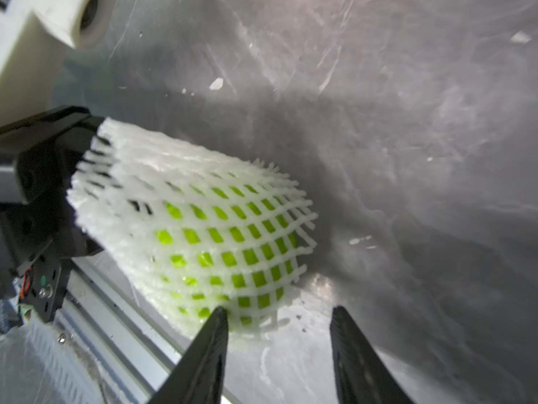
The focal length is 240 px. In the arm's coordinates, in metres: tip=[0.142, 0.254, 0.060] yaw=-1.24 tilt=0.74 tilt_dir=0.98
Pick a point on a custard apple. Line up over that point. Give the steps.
Custard apple: pixel (193, 235)
Spot straight below the gripper: (317, 283)
Gap right in the image ~ -0.024 m
Gap up in the image ~ 0.031 m
Image right, in the arm's axes = (cos(yaw), sin(yaw)) = (cos(-1.24), sin(-1.24)) = (0.325, -0.946)
Image up, in the arm's axes = (-sin(yaw), cos(yaw)) = (0.946, 0.325)
Move = gap right * image right + gap up * image up = -0.024 * (0.325, -0.946) + 0.031 * (0.946, 0.325) = (0.022, 0.033) m
Goal = tip + move = (0.142, 0.254) + (0.022, 0.033) = (0.164, 0.287) m
Length of the move = sqrt(0.022**2 + 0.033**2) = 0.040 m
Lined up before moving (within 0.02 m)? 0.040 >= 0.02, so no
